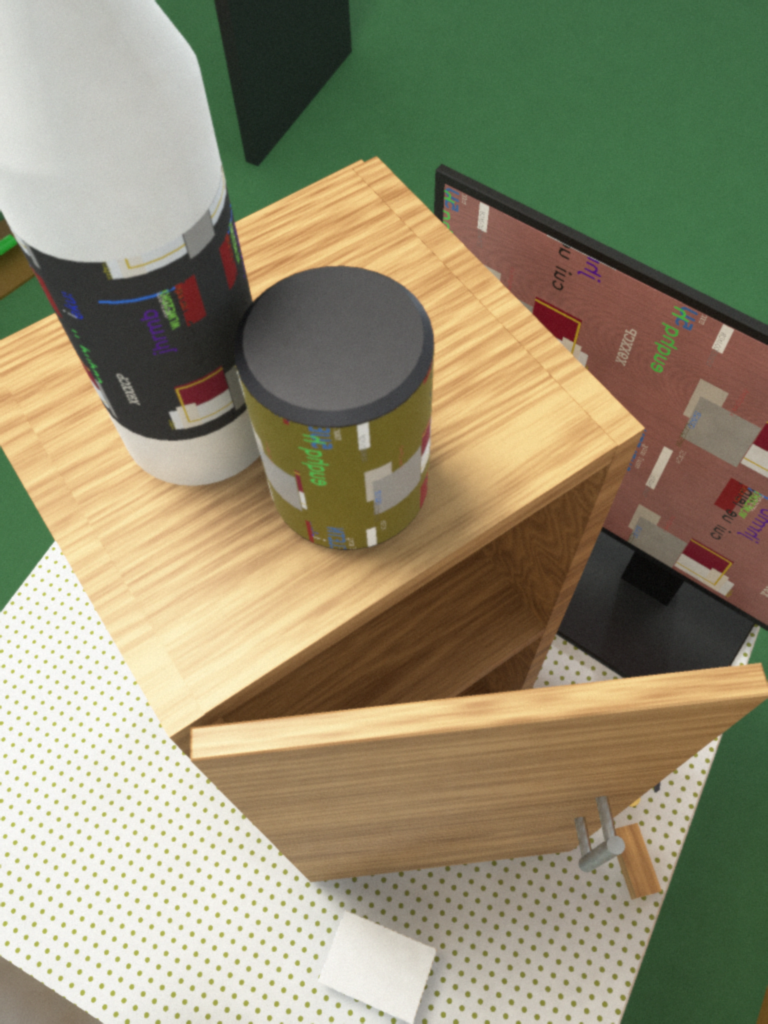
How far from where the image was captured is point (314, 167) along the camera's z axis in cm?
214.5

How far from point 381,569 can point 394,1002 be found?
20.29 inches

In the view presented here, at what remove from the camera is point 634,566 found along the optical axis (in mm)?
917

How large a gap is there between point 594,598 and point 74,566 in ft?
2.127

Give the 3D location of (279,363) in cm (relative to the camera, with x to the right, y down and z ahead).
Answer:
(-3.7, -5.3, 32.3)

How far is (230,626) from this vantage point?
1.294 feet

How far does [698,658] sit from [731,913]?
0.698 metres

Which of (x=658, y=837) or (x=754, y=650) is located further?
(x=754, y=650)

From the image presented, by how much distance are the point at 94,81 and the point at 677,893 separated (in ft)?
4.765

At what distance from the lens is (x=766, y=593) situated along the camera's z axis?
78.9 cm

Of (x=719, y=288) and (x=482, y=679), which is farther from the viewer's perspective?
(x=719, y=288)

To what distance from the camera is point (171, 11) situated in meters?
2.430

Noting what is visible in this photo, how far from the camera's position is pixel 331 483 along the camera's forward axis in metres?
0.351

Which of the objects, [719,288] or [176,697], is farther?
[719,288]

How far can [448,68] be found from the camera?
2.298 m

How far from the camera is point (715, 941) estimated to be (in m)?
1.366

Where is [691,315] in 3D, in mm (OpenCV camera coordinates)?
(204, -131, 599)
